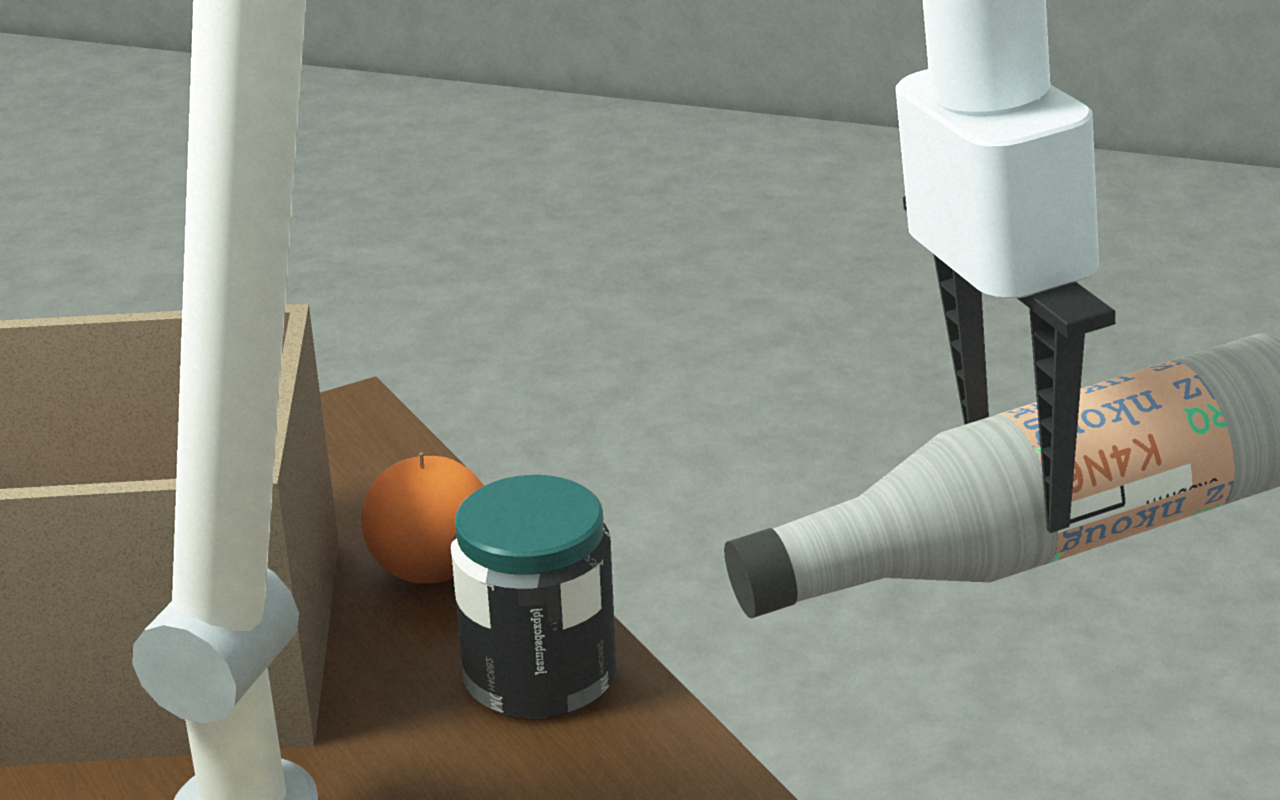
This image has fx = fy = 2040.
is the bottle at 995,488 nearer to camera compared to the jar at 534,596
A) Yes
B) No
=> A) Yes
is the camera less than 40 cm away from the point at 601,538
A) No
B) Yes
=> A) No
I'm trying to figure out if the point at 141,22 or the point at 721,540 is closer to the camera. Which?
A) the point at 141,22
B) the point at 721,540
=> B) the point at 721,540
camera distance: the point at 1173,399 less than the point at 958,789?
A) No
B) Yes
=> B) Yes
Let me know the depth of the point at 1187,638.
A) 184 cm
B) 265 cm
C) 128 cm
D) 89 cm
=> B) 265 cm
